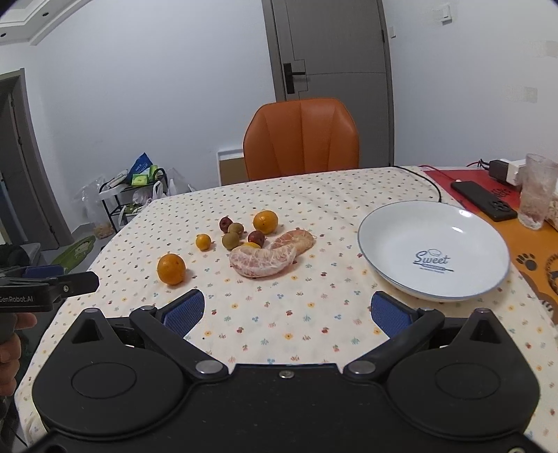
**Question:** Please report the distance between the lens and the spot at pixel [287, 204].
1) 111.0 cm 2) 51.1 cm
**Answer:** 2

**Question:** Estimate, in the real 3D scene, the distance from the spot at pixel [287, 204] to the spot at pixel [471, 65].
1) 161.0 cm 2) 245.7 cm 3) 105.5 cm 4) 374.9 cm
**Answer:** 3

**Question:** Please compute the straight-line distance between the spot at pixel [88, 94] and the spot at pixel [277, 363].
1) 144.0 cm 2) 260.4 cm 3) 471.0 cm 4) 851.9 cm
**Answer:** 2

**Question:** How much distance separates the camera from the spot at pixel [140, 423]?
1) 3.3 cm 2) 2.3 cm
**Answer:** 1

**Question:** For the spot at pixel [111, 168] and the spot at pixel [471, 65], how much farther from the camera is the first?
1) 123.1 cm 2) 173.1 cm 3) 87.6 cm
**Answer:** 1

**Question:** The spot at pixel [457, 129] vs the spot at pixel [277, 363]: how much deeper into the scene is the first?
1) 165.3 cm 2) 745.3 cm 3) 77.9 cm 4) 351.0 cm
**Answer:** 3

